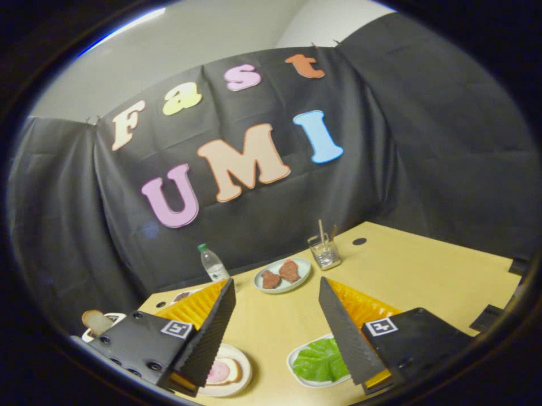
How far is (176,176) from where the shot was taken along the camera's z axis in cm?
82.0

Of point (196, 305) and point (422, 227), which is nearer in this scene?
point (196, 305)

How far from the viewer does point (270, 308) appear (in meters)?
0.417

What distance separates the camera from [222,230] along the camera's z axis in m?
0.855

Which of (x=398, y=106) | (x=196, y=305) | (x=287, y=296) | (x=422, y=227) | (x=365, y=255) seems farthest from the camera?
(x=422, y=227)

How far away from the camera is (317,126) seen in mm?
839

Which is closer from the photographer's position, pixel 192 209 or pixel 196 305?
pixel 196 305

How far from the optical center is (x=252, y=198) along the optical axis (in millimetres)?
853

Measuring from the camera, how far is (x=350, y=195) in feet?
2.688

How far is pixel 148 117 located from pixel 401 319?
1254mm

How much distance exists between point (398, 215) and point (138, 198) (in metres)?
1.399

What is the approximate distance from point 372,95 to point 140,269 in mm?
1731

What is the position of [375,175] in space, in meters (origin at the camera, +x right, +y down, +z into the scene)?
(0.523, -0.167, 0.816)

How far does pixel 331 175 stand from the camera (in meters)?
0.854

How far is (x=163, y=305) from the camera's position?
0.574 m

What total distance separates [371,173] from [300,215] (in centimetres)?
43.1

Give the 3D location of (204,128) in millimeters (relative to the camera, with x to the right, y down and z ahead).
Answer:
(-336, -428, 819)

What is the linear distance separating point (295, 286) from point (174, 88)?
1311 millimetres

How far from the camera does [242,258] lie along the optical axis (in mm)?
868

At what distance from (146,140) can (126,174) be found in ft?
0.803

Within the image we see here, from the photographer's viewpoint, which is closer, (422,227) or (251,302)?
(251,302)

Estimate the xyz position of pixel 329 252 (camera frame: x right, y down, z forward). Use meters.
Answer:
(0.181, 0.174, 0.532)

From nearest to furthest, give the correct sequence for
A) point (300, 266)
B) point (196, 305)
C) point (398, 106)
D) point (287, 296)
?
point (196, 305) → point (287, 296) → point (300, 266) → point (398, 106)
